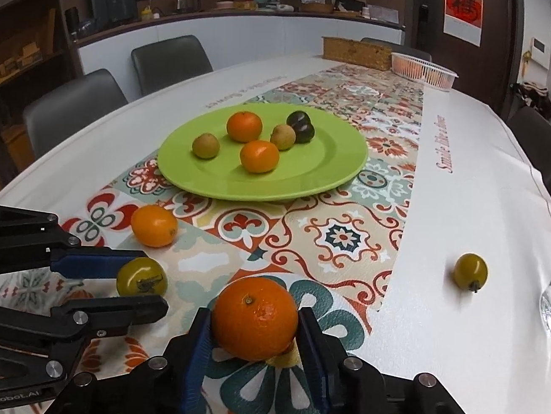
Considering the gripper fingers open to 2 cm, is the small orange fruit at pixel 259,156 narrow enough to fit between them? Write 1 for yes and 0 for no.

0

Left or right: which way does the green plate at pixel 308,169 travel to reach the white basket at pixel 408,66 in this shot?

Right

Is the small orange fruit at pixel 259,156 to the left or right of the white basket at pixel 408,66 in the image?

Left

